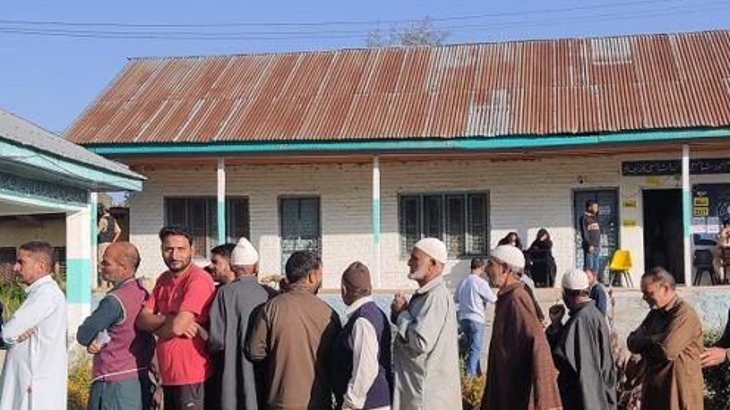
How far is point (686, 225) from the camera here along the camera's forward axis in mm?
16132

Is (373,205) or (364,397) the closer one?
(364,397)

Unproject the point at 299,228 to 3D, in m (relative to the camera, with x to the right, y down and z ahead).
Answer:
(-1.22, 0.44, 18.67)

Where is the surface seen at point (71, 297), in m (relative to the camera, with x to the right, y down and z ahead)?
(-4.67, 1.48, 15.93)

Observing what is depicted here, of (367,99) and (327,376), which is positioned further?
(367,99)

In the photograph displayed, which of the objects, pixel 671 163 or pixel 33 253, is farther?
pixel 671 163

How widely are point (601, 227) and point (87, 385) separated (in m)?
10.4

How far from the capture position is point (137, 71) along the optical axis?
21.3 m

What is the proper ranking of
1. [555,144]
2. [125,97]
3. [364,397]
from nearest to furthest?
[364,397] → [555,144] → [125,97]

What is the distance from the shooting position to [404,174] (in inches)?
725

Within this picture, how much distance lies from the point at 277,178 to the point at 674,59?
7965 millimetres

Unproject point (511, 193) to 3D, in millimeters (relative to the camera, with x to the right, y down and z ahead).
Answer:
(2653, -209, 18151)

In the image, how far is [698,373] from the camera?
19.9 feet

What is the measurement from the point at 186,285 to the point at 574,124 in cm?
1185

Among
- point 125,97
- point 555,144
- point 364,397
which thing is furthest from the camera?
point 125,97

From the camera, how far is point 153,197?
1885 centimetres

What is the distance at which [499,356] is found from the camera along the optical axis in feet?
19.0

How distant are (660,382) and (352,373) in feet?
6.39

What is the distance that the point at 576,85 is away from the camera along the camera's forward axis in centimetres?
1843

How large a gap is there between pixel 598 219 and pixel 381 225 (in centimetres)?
389

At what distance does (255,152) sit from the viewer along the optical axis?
17245mm

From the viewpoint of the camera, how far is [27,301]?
553cm

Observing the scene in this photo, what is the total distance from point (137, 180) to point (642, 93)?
8847mm
